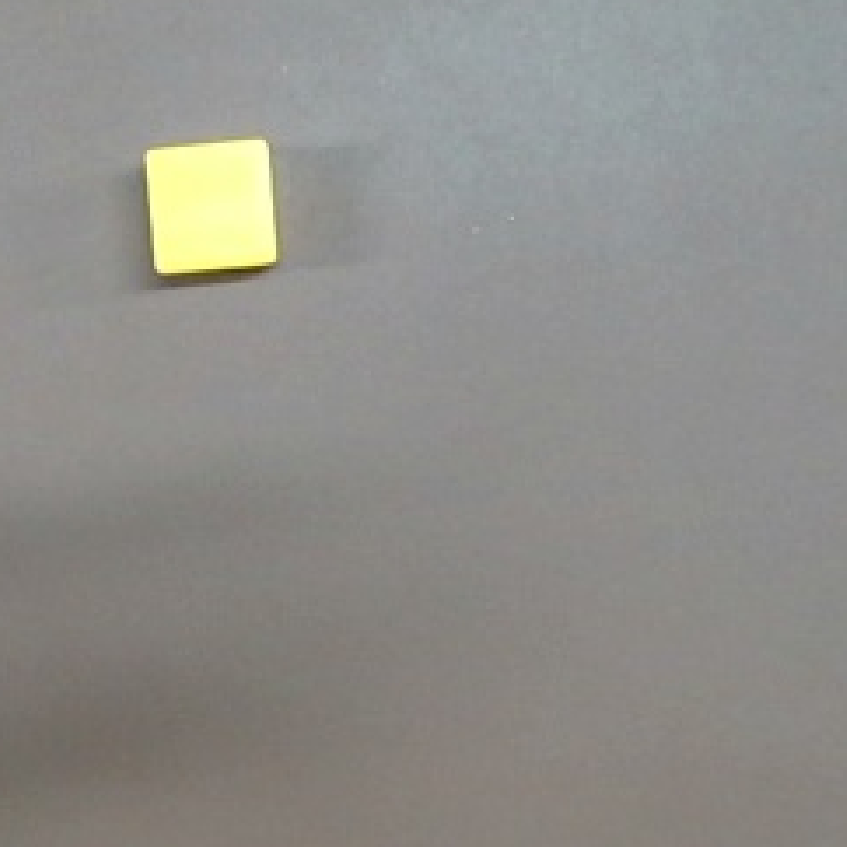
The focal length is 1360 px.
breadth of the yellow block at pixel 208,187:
1.9 inches
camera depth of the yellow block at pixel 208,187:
21.8 inches
